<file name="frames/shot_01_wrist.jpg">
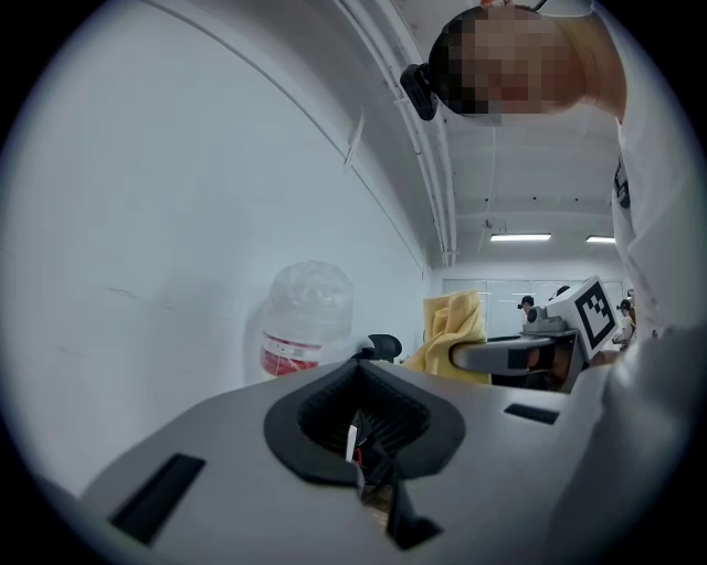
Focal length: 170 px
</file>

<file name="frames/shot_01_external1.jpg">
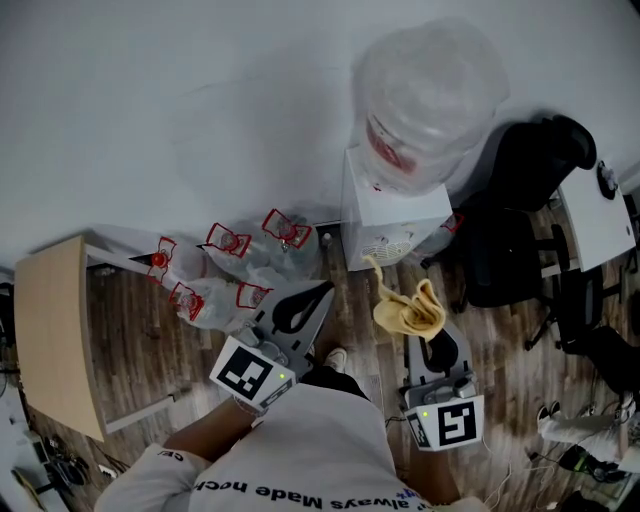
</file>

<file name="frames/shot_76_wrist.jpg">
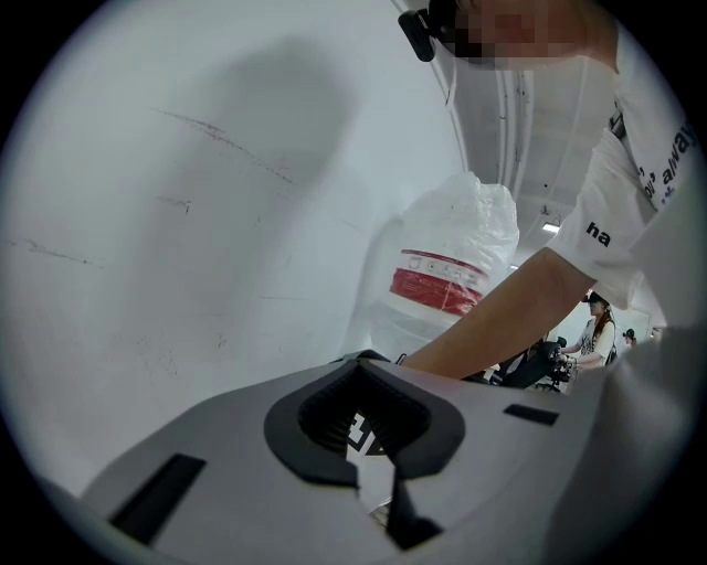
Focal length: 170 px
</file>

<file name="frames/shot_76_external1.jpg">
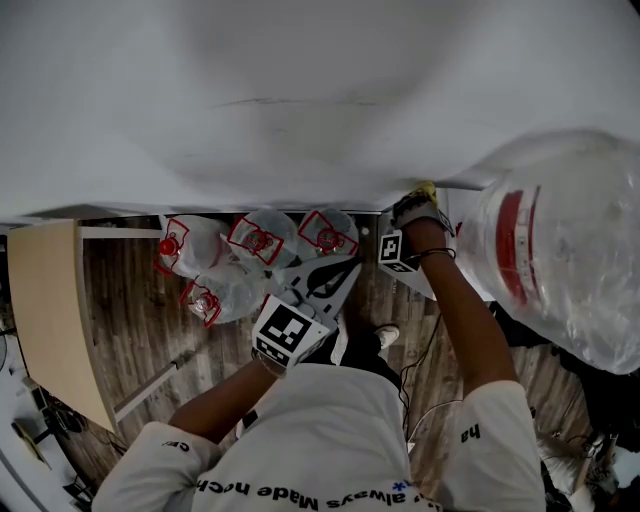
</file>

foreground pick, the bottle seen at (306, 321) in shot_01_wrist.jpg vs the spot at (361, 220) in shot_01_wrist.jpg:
the bottle seen at (306, 321) in shot_01_wrist.jpg
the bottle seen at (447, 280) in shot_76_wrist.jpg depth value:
264 millimeters
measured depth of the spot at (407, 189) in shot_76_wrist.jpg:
420 millimeters
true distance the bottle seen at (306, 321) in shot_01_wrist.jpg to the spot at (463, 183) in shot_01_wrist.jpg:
3107 millimeters
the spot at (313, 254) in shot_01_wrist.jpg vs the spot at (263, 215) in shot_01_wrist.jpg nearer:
the spot at (263, 215) in shot_01_wrist.jpg
